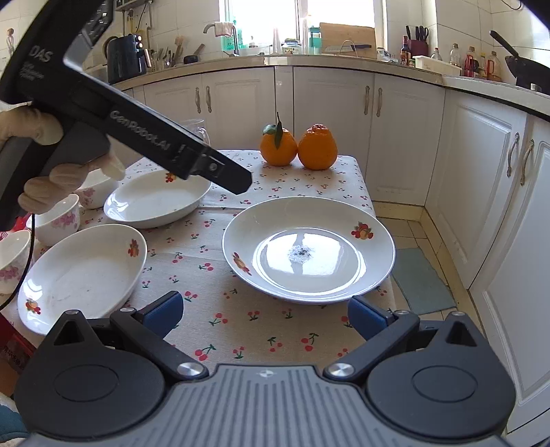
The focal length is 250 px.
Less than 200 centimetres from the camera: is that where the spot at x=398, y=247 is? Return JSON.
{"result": true}

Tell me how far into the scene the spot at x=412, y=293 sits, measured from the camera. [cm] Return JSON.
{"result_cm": 88.8}

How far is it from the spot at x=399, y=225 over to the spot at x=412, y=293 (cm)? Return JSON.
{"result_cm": 48.7}

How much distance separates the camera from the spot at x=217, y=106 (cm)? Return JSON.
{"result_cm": 116.1}

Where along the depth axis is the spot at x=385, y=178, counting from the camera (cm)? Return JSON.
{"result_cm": 120.4}

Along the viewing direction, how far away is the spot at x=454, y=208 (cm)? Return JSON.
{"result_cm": 89.1}

